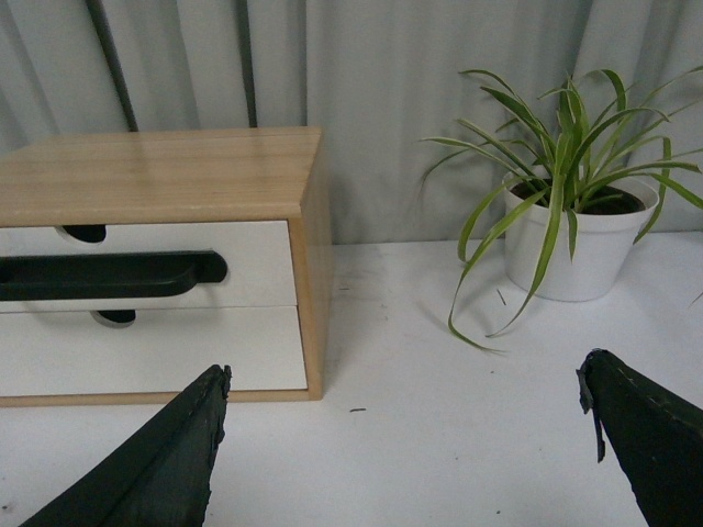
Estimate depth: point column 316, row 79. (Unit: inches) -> 21.8
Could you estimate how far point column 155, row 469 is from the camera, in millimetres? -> 70
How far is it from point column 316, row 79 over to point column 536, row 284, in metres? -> 0.365
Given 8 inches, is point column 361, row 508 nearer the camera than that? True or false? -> false
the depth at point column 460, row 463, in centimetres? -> 37.3
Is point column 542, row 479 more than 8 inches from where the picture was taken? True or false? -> true
